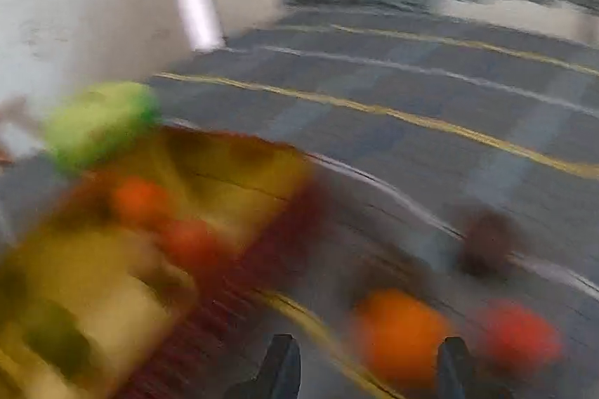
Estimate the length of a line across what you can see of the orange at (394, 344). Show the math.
Actual span: about 3.9 cm
Opposite edges: (381, 379), (413, 298)
Apparent span = sqrt((413 - 381)^2 + (379 - 298)^2) = 87 px
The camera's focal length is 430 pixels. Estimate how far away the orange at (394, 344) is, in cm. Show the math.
Depth = focal length * actual span / apparent span = 430 * 3.9 / 87 = 19.3 cm
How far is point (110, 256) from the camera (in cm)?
28.5
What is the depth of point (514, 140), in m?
0.33
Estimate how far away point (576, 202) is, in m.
0.27
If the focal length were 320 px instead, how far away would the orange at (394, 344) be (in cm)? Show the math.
Depth = focal length * actual span / apparent span = 320 * 3.9 / 87 = 14.3 cm
